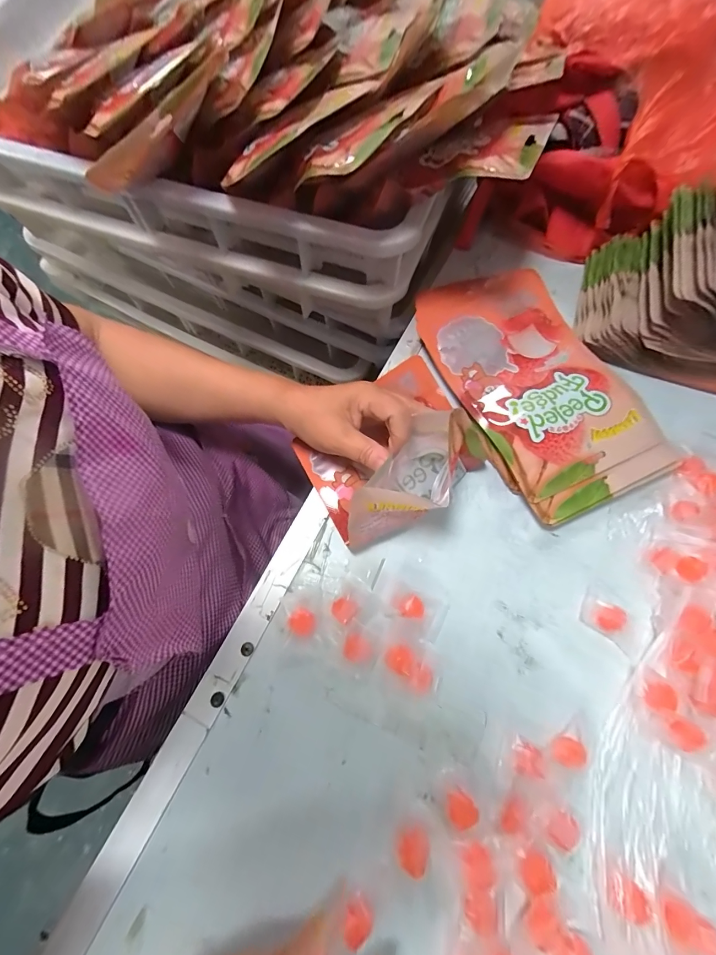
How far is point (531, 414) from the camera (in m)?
0.369
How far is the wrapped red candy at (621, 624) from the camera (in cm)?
30.5
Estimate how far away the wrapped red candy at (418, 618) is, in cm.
30.4
